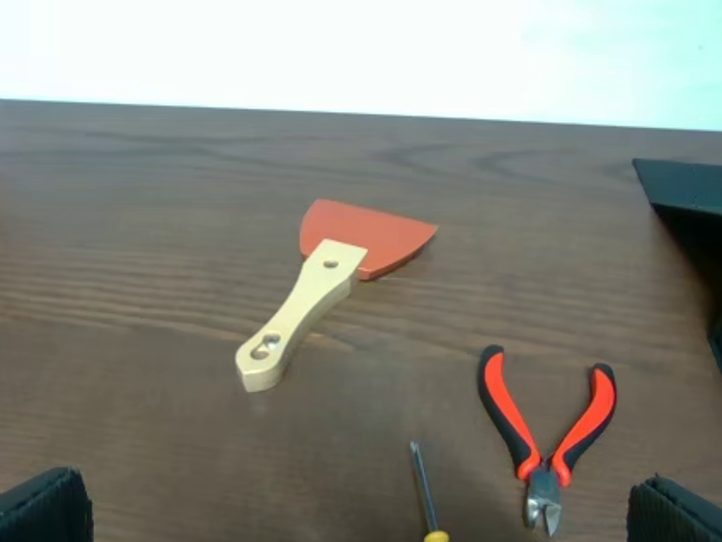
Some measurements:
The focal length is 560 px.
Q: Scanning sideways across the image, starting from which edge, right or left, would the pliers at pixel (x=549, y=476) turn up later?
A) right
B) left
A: B
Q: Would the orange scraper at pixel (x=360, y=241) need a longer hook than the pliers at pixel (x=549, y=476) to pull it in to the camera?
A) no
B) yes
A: B
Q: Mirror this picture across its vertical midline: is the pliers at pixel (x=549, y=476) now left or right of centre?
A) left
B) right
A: A
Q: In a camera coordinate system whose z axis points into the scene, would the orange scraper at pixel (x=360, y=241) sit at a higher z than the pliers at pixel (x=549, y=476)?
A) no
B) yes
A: B
